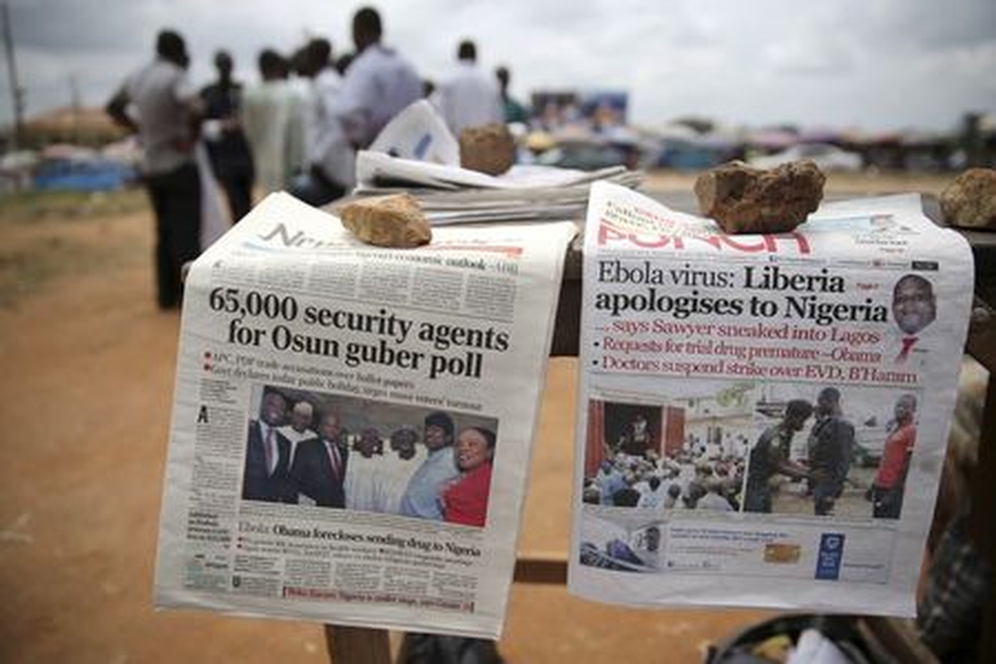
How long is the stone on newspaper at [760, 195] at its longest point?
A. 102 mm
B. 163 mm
A. 102 mm
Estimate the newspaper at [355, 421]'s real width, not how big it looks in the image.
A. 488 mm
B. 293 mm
B. 293 mm
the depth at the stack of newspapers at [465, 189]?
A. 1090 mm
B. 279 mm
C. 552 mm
A. 1090 mm
